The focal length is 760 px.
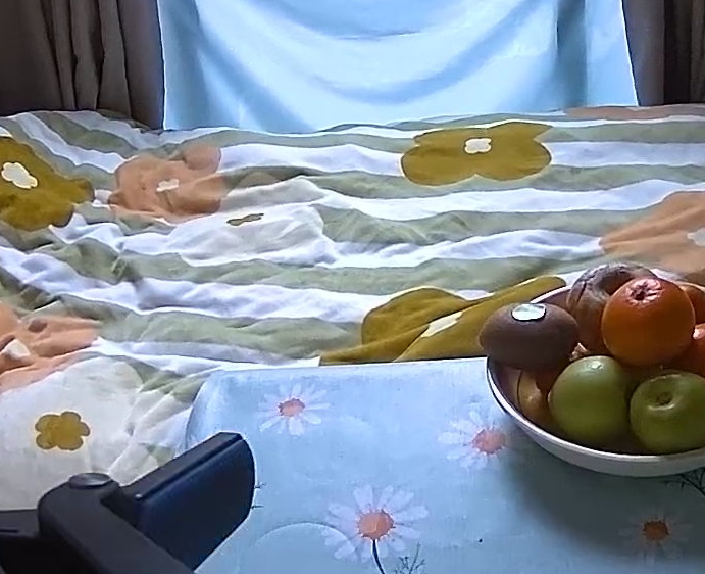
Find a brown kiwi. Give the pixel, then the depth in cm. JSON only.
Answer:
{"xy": [531, 333], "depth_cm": 45.8}

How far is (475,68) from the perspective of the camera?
1.706m

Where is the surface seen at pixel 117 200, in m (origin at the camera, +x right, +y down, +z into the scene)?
(-0.444, -0.156, 1.377)

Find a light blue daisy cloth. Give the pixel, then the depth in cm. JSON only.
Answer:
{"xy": [406, 538], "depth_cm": 41.5}

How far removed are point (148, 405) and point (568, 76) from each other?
128.8 cm

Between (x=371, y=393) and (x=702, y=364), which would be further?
(x=371, y=393)

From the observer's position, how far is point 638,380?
42.1 cm

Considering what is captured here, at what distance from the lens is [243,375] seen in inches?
22.63

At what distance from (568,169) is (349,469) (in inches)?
34.42

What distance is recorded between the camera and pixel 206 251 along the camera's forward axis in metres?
1.168

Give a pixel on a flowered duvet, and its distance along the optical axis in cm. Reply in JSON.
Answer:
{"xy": [304, 231], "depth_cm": 117.4}

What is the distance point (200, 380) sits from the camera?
879 mm

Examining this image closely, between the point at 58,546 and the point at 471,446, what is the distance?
0.401 m

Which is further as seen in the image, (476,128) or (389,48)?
(389,48)

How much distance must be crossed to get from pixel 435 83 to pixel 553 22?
313 millimetres

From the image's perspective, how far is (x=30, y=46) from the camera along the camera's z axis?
159.2 centimetres

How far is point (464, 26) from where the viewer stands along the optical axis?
1.668 m

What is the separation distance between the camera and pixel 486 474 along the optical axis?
44.8cm

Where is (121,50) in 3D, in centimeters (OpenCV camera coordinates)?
(-55.8, -54.1, 167.5)

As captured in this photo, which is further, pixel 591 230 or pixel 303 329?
pixel 591 230
